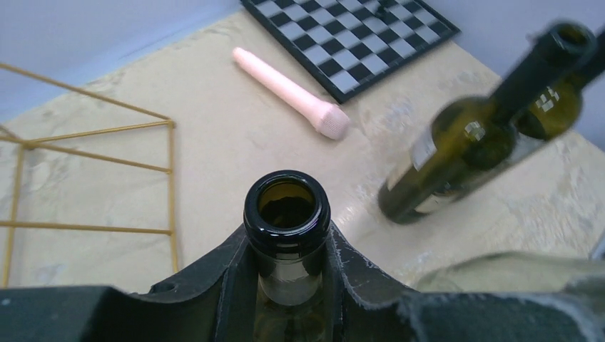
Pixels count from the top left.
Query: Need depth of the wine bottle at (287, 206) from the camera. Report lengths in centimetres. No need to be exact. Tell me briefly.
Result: Seen from the camera, the wine bottle at (287, 206) lies at a depth of 11 centimetres.
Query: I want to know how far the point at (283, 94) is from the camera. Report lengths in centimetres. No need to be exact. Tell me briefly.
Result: The point at (283, 94) sits 48 centimetres from the camera.
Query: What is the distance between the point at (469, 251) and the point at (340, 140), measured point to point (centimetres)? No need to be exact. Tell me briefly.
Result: From the point at (469, 251) to the point at (340, 140) it is 24 centimetres.
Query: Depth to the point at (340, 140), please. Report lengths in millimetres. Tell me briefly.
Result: The point at (340, 140) is at a depth of 480 millimetres.
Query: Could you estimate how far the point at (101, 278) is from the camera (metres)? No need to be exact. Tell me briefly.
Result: From where the picture was taken, the point at (101, 278) is about 0.37 metres away.
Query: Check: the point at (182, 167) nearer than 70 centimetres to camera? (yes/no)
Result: Yes
